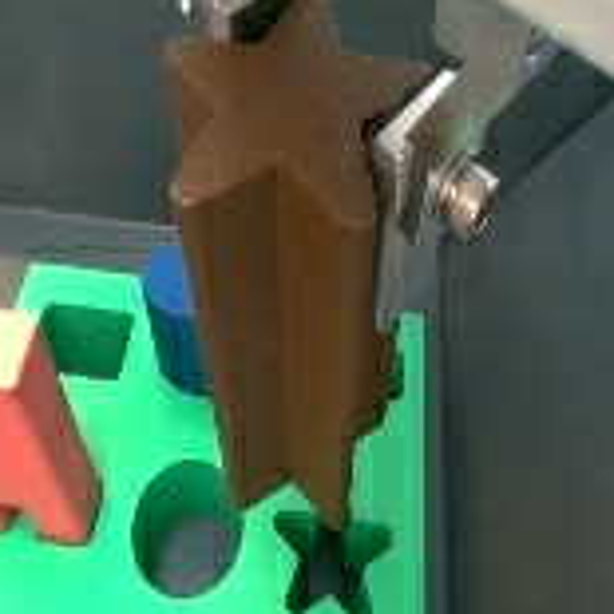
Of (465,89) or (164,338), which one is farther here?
(164,338)

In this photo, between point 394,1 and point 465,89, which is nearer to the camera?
point 465,89

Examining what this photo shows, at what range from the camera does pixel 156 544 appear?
0.33 meters

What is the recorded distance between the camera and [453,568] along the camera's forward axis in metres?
0.33

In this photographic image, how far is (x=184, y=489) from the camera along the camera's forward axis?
0.32 m

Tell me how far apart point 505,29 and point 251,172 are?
4.7cm

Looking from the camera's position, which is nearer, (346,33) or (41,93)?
(346,33)

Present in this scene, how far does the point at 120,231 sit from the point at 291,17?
1.056 ft

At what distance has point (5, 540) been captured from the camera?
0.28 metres

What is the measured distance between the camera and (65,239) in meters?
0.43

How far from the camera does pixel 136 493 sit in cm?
29.6

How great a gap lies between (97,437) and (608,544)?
24.4 cm

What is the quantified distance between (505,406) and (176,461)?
0.18 meters

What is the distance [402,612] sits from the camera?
27.4 cm

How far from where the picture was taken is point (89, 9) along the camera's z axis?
0.38 metres

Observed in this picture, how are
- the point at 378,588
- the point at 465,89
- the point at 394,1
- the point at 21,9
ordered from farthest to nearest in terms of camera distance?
the point at 21,9 → the point at 394,1 → the point at 378,588 → the point at 465,89

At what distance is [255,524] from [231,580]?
23mm

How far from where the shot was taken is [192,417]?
1.037ft

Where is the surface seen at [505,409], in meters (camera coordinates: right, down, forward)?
(0.109, 0.043, 0.340)

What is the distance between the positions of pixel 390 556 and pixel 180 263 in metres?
0.14

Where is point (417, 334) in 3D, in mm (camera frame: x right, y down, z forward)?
(62, 12, 348)

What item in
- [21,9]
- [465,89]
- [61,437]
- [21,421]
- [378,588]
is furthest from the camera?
[21,9]

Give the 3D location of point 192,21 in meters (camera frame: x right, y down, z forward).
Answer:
(-0.070, -0.131, 0.381)
